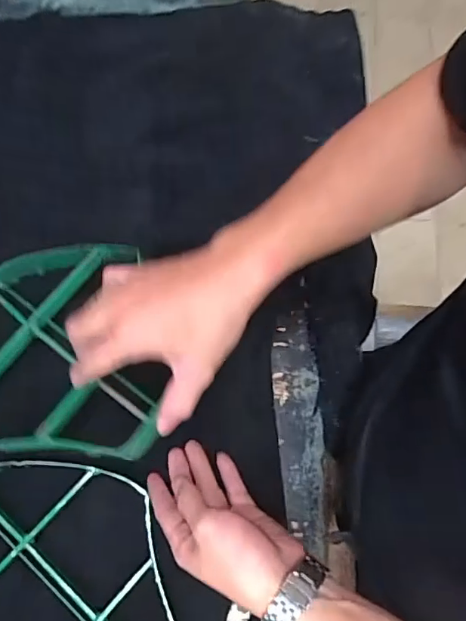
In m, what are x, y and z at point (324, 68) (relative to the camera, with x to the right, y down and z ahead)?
(0.102, -0.282, 0.636)

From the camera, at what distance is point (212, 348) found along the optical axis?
378 mm

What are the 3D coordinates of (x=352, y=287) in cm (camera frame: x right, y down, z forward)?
(11.2, -2.0, 50.9)

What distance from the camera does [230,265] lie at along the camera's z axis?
36.8 centimetres

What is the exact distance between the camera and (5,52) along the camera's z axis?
0.556 metres

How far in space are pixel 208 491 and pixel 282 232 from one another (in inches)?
9.15

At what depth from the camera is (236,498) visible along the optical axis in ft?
1.448

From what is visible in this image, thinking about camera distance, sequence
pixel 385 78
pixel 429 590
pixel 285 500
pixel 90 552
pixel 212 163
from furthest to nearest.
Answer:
1. pixel 385 78
2. pixel 212 163
3. pixel 285 500
4. pixel 90 552
5. pixel 429 590

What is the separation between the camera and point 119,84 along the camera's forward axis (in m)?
0.577

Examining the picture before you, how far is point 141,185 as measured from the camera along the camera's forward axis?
0.570 metres

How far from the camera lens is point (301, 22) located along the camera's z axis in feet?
2.073

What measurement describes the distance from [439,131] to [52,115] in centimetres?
38.7

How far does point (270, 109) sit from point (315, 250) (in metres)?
0.272

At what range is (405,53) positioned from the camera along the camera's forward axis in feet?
6.577

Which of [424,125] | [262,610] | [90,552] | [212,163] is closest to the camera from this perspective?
[262,610]

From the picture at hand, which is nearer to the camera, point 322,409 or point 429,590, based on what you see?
point 429,590

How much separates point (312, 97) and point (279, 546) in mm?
492

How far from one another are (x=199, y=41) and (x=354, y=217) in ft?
1.094

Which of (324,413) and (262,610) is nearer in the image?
(262,610)

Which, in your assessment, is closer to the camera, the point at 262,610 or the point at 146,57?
the point at 262,610

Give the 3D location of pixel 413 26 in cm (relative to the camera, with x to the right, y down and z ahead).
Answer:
(63.2, -101.2, 199.1)

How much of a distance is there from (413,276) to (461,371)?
5.368 ft

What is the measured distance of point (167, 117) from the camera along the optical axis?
23.01 inches
